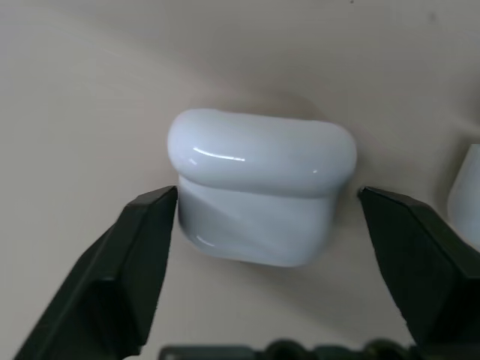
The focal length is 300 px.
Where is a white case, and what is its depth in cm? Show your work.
Position in the image: (262, 197)
Endpoints: (179, 180), (337, 197)
Apparent size = sqrt((337 - 179)^2 + (197 - 180)^2) = 159 px
Physical size ≈ 4.8 cm
Distance from the camera = focal length * physical size / apparent size = 300 * 4.8 / 159 = 9.1 cm
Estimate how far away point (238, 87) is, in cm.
10.0
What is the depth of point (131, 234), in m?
0.067
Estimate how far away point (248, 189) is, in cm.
8.5
